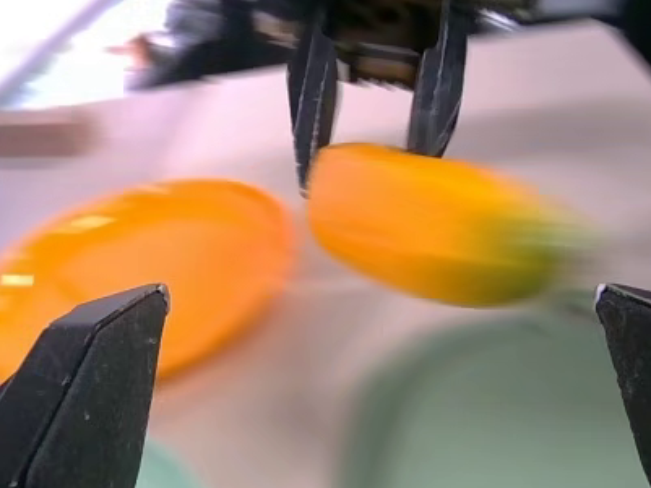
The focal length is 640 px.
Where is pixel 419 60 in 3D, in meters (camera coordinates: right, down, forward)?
(0.035, -0.069, 0.244)

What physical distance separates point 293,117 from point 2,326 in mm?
235

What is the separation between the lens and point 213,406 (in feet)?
0.953

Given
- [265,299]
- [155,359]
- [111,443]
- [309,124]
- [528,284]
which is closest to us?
[111,443]

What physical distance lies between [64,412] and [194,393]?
0.798 ft

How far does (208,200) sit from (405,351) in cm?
20.4

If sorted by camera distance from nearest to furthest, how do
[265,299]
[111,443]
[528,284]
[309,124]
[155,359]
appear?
1. [111,443]
2. [155,359]
3. [528,284]
4. [309,124]
5. [265,299]

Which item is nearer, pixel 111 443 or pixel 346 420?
pixel 111 443

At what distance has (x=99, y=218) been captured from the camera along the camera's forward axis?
1.471ft

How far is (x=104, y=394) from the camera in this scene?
7.6 cm

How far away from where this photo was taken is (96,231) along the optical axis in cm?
44.4

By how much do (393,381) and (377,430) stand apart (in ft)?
0.087

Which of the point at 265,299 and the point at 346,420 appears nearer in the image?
the point at 346,420

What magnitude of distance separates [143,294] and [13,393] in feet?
0.097

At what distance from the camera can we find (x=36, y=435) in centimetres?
6.2

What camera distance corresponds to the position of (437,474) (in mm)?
236

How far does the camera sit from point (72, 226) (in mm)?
441

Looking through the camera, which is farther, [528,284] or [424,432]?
[424,432]

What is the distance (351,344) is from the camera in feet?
0.999

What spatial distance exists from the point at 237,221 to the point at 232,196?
0.95 inches

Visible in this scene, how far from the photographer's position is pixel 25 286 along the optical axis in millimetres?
401

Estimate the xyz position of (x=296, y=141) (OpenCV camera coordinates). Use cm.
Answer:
(-1.1, -3.7, 23.6)

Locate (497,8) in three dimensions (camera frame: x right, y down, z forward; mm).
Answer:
(61, -84, 231)
